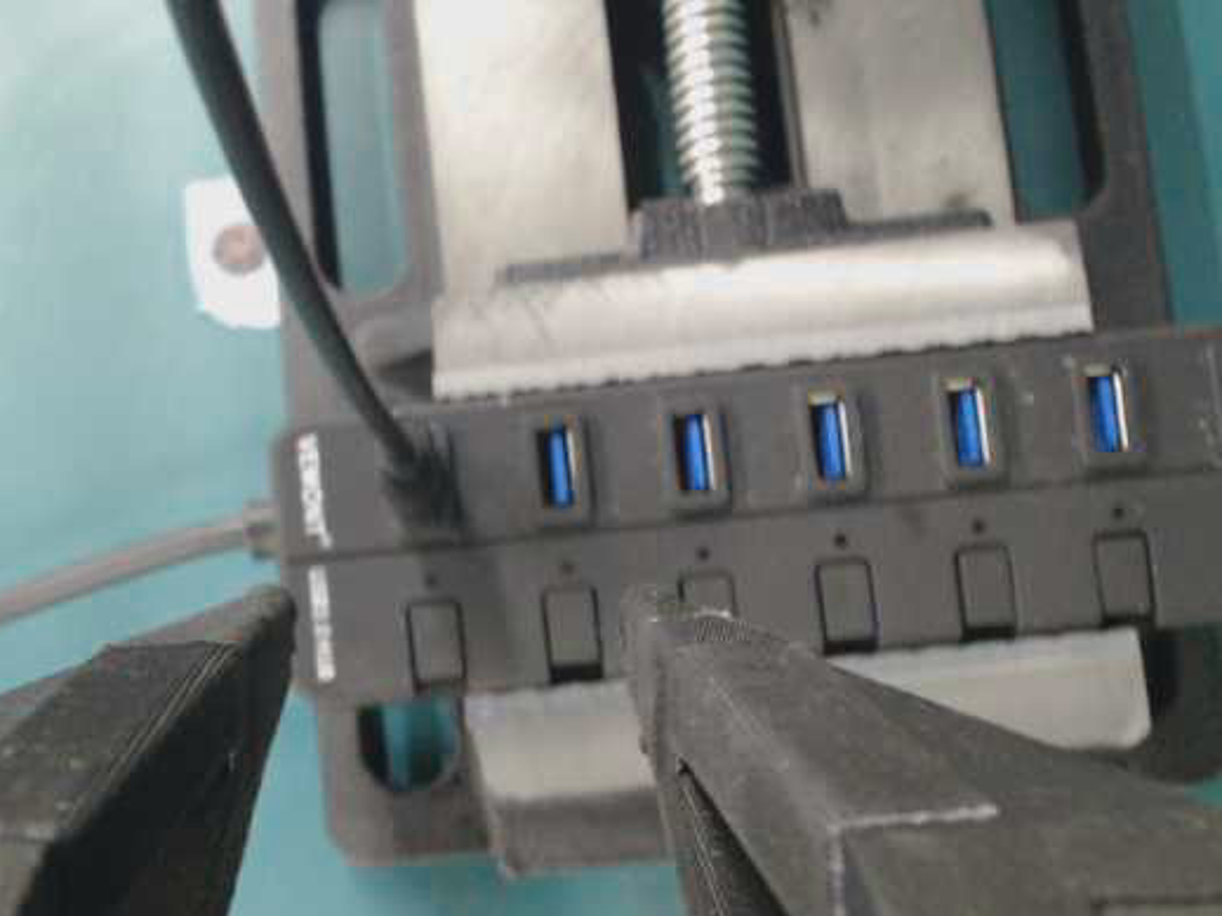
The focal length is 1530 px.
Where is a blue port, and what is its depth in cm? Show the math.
Position in the image: (1105, 387)
Endpoints: (1104, 370), (1112, 452)
Size in the image = √((1112 − 1104)² + (452 − 370)²) = 82 px
Real size ≈ 1.3 cm
Depth = focal length × real size / size in the image = 1530 × 1.3 / 82 = 24.3 cm
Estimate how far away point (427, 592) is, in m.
0.236
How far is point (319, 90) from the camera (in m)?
0.301
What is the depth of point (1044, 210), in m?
0.290
